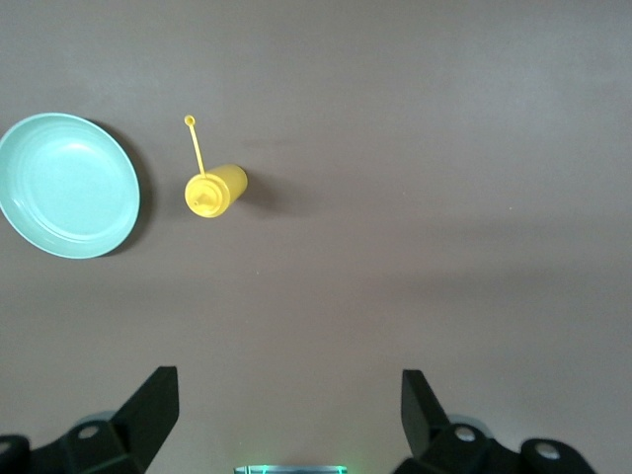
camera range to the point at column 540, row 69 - 49.8 centimetres.
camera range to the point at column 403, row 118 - 51.5 centimetres.
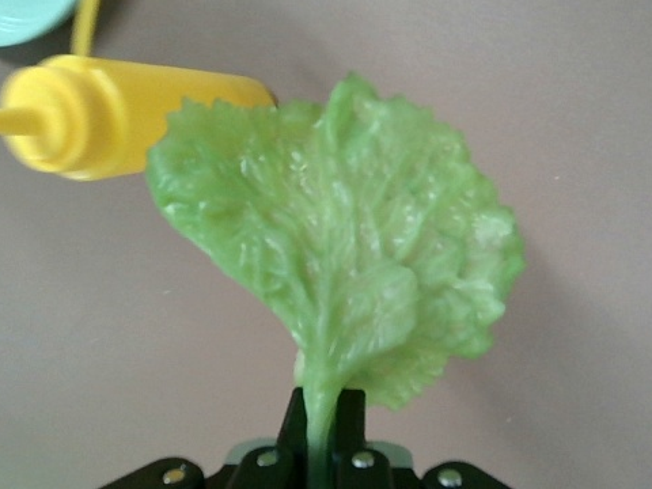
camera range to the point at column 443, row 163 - 15.4 centimetres.
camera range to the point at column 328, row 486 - 12.8 centimetres.
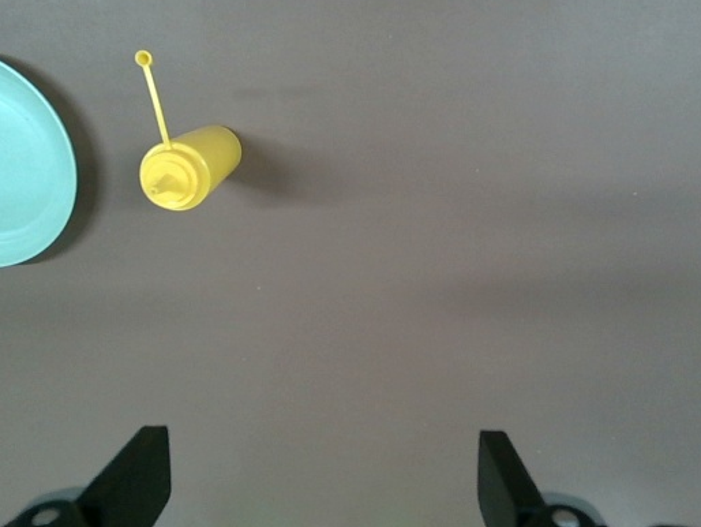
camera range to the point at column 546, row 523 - 10.3 centimetres.
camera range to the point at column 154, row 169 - 34.9 centimetres.
